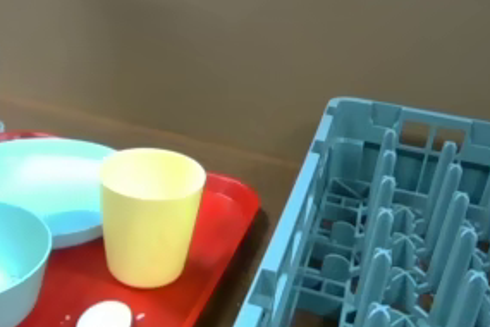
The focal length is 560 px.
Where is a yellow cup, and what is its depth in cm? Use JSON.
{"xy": [150, 178], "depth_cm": 41.5}
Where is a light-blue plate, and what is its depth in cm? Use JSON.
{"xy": [36, 172], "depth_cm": 54.2}
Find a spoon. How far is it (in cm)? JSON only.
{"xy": [105, 320], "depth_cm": 36.0}
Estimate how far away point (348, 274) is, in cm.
43.4
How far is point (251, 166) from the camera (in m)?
0.62
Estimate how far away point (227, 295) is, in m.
0.41
